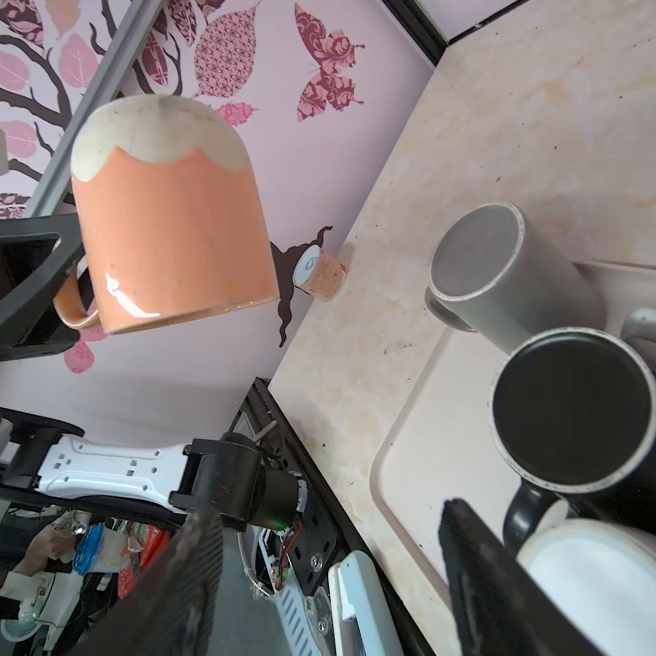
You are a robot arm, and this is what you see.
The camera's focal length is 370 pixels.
Operator: Which direction, as seen by the camera, would carry the black mug near (598, 435) away from the orange mug near (171, 220) rather than toward it: left or right?
Robot: right
Operator: If the camera image is displayed rotated a half-turn, which side, left or right, would the black mug near (598, 435) be on relative to the orange mug near (171, 220)?
Robot: left
